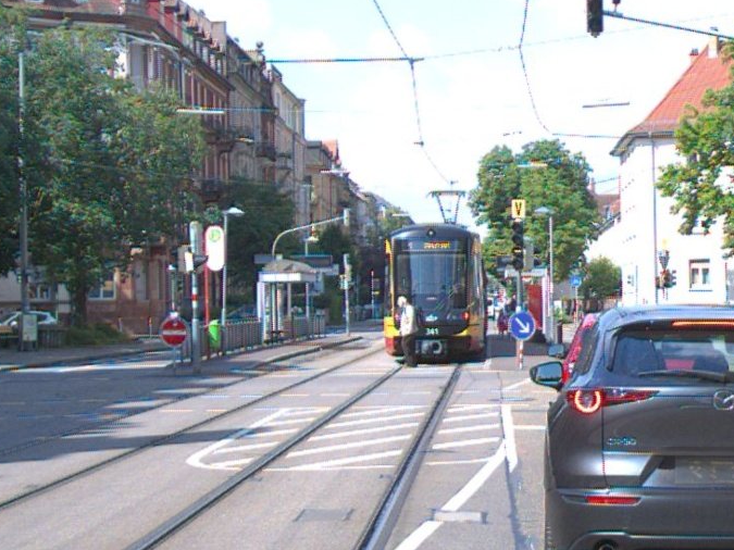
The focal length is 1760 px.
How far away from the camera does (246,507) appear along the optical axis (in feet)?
44.9

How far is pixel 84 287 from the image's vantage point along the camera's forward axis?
77587 millimetres

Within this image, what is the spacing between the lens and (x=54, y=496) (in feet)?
49.3

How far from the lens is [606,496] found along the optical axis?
8.57 metres

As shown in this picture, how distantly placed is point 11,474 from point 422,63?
52.9ft

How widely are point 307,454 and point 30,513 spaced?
5023 mm

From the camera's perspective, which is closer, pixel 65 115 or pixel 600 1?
pixel 600 1

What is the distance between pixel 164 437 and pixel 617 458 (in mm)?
13682

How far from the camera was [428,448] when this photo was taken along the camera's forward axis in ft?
61.5

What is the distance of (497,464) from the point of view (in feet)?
55.7

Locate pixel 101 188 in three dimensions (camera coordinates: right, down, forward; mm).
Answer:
(-10874, -3433, 75945)

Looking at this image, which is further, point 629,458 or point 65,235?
point 65,235

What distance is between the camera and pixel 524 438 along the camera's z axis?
20.4 meters

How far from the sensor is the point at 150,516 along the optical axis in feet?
43.9

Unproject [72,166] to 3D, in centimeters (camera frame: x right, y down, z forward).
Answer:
(-1099, -389, 6904)

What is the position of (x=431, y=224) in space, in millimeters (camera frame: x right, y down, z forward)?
(1724, -1306, 47786)

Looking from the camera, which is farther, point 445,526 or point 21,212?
point 21,212

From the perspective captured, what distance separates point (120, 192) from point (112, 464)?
183 ft

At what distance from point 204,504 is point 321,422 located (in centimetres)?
969

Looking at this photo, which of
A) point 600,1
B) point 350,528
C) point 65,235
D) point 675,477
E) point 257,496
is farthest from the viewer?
point 65,235

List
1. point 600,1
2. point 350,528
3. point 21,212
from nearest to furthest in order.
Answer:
1. point 350,528
2. point 600,1
3. point 21,212

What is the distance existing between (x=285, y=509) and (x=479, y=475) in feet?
9.62

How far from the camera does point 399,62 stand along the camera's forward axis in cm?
3203
